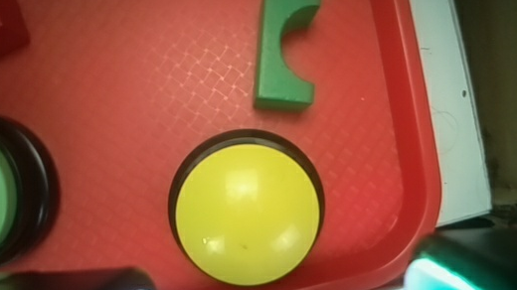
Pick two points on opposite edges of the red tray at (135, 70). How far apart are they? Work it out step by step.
Physical span ≈ 23.1 cm
Edge pixels: (32, 130), (430, 130)
Span in the image = 430 - 32 = 398 px
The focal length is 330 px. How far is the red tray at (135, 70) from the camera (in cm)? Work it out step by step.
Distance from the camera = focal length × physical span / span in the image = 330 × 23.1 / 398 = 19.2 cm
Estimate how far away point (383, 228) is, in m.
0.207
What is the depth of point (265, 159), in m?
0.152
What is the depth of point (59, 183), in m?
0.179
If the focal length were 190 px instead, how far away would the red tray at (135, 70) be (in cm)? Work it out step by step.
Distance from the camera = focal length × physical span / span in the image = 190 × 23.1 / 398 = 11.0 cm
